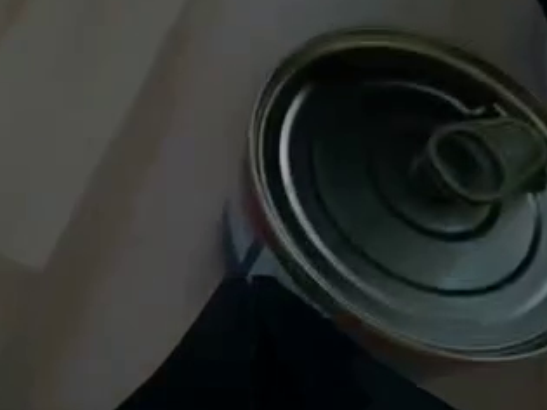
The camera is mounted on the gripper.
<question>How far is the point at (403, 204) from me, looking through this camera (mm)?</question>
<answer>140 millimetres</answer>
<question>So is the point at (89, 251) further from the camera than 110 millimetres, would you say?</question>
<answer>Yes</answer>
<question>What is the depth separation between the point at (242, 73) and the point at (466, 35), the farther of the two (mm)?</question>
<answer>42 millimetres</answer>
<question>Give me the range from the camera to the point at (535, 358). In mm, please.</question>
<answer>164 millimetres</answer>
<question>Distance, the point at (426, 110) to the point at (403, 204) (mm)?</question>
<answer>30 millimetres</answer>
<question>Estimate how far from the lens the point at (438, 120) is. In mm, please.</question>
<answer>153 millimetres</answer>
